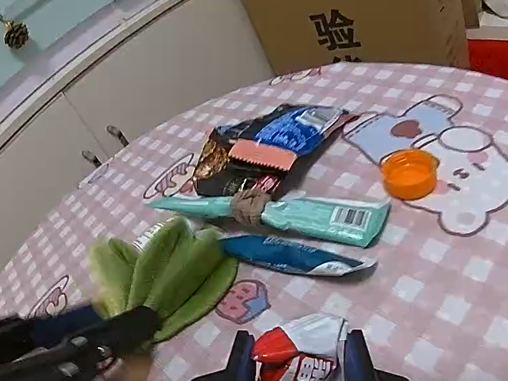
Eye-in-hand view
<question>Suppose a sheet of paper hides the photo's right half. Would most of the teal packet seen at (x=342, y=221) be hidden?</question>
<answer>yes</answer>
<question>If the gripper is at the image centre, which way, left or right, must it move in the image to get away from the teal packet seen at (x=342, y=221)?</question>
<answer>left</answer>
